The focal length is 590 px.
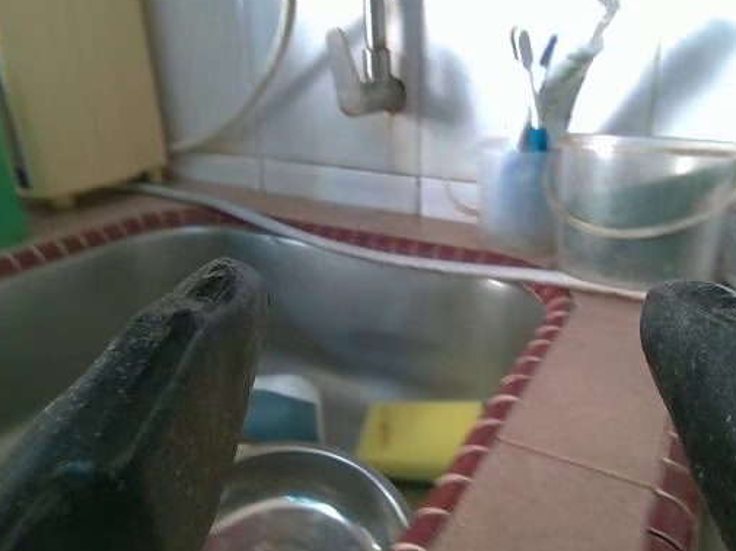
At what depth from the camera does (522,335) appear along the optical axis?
39.5 centimetres

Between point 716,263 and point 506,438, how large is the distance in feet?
0.661

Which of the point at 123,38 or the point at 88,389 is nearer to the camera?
the point at 88,389

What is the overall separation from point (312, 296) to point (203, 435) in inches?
17.65

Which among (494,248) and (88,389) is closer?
(88,389)

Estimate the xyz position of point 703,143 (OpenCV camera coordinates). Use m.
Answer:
(0.229, -0.090, 0.383)

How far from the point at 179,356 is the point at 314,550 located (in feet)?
0.956

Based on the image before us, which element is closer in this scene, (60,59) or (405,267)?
(405,267)

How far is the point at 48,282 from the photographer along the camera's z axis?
1.597 ft

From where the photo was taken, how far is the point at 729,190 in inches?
12.52

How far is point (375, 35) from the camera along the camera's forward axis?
0.474 metres

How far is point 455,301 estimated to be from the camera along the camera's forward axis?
441 millimetres

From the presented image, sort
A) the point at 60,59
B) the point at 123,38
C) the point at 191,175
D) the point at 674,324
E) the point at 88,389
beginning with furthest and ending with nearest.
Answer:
1. the point at 191,175
2. the point at 123,38
3. the point at 60,59
4. the point at 674,324
5. the point at 88,389

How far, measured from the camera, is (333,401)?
51.0cm

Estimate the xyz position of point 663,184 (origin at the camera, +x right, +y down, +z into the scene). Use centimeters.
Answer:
(16.8, -5.2, 31.9)

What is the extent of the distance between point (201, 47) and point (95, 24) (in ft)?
0.320

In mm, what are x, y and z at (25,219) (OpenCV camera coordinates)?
(-283, -47, 502)

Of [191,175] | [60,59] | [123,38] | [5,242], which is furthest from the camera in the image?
[191,175]

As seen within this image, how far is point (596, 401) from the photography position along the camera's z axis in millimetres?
265

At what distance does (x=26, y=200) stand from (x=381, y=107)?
1.108ft

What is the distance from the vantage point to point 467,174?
1.656 ft

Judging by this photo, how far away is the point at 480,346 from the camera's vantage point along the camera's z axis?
44.0 centimetres

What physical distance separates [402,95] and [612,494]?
38.4 centimetres
